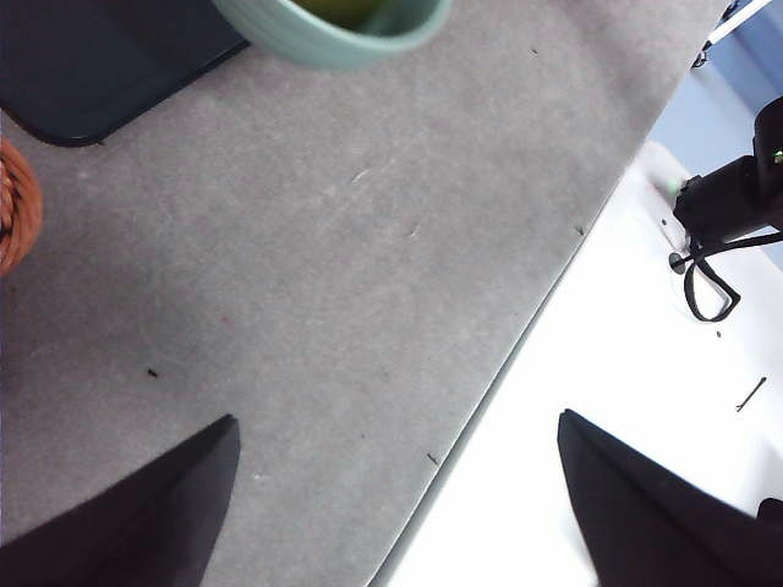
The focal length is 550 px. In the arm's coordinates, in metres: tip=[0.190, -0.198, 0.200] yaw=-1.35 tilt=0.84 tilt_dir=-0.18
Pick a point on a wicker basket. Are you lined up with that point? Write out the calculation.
Wicker basket: pixel (20, 190)
Where the gripper would land, going straight down: (259, 482)
Error right in the image ≈ -0.111 m
Error up in the image ≈ 0.099 m
Image right, in the arm's axes = (cos(yaw), sin(yaw)) = (cos(-1.35), sin(-1.35)) = (0.219, -0.976)
Image up, in the arm's axes = (-sin(yaw), cos(yaw)) = (0.976, 0.219)
Move = error right × image right + error up × image up = -0.111 × (0.219, -0.976) + 0.099 × (0.976, 0.219) = (0.072, 0.130) m
Target = tip + move = (0.190, -0.198) + (0.072, 0.130) = (0.262, -0.068) m
Distance to move = √(0.072² + 0.130²) = 0.149 m
Lined up (within 0.02 m)? 0.149 ≥ 0.02, so no
